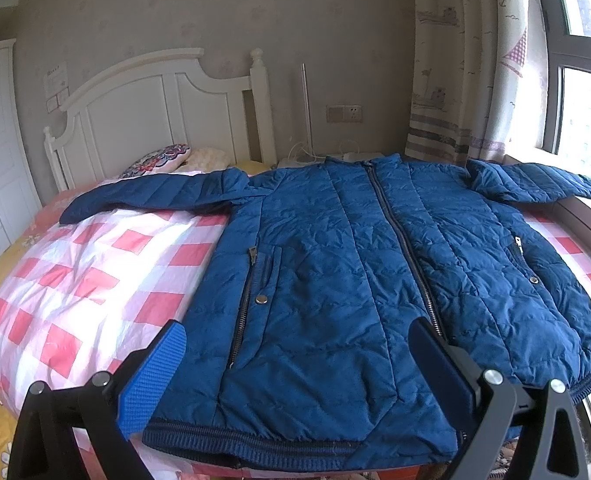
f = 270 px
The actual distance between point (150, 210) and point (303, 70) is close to 958 millimetres.
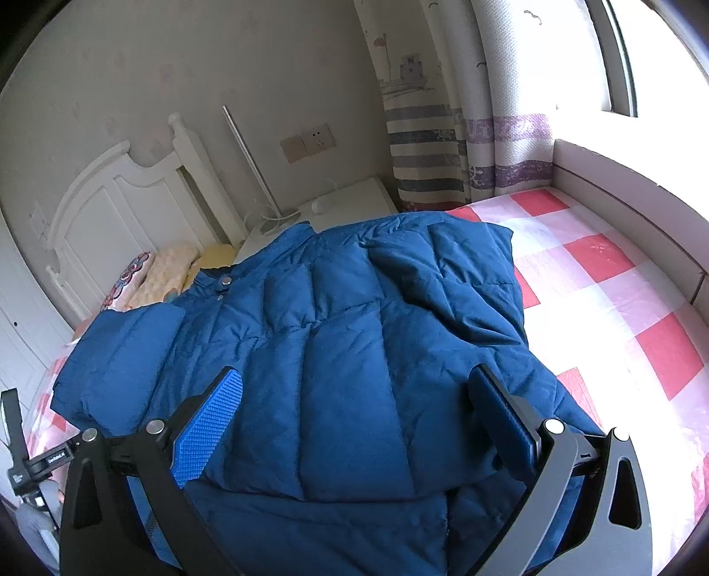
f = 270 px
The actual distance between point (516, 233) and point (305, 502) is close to 254 millimetres.
